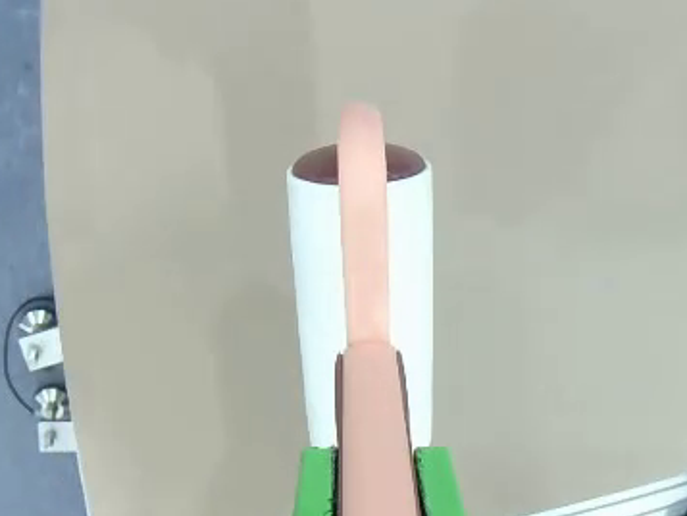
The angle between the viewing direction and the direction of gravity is 25°.
